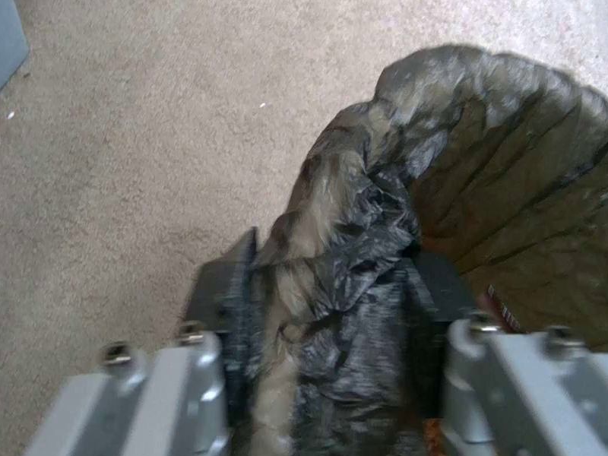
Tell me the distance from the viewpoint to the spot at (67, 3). 37.9cm
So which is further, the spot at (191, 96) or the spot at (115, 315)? The spot at (191, 96)
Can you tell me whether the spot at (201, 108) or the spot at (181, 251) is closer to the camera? The spot at (181, 251)
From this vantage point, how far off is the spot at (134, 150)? 36.1cm
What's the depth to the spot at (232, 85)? 42.8cm
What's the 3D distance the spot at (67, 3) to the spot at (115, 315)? 26.2cm
